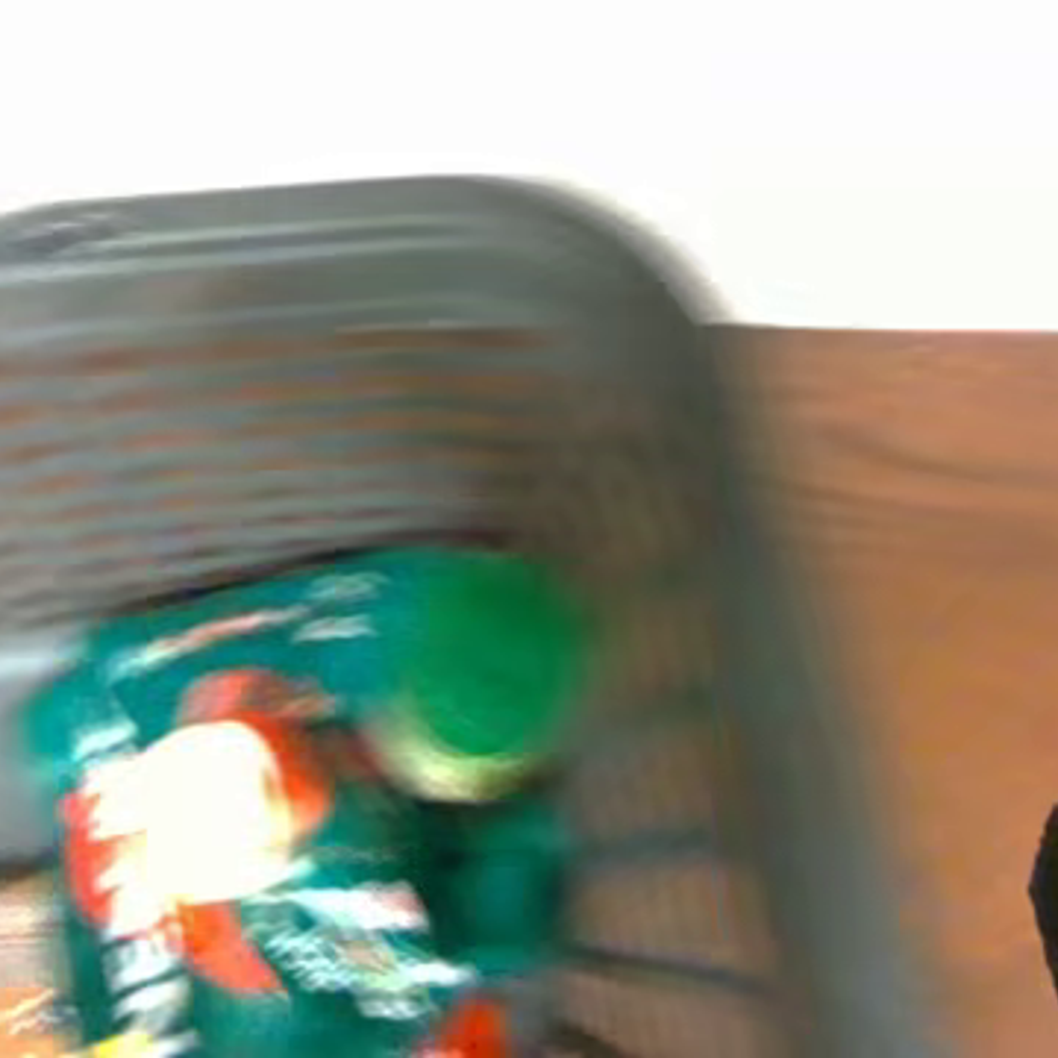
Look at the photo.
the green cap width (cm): 6.5
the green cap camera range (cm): 32.6
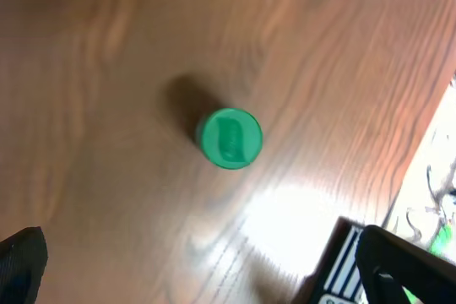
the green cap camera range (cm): 28.7
